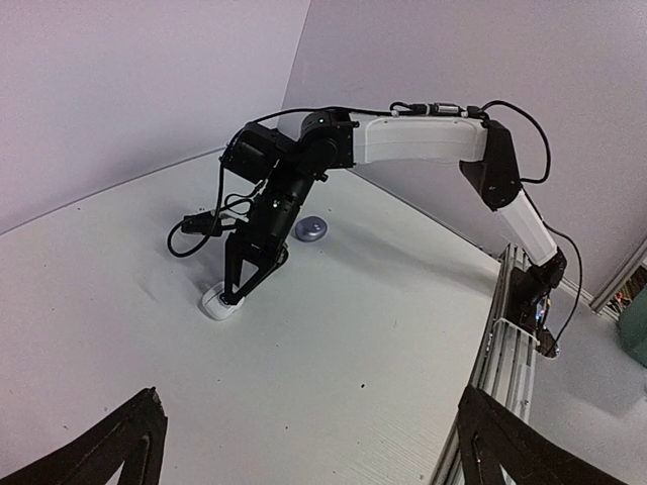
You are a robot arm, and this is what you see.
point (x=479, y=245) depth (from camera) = 831 millimeters
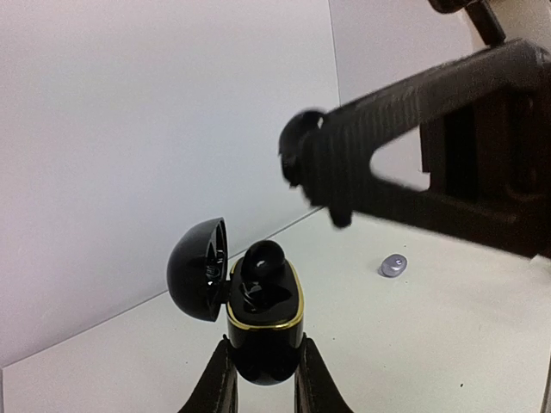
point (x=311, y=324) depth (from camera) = 475 millimeters
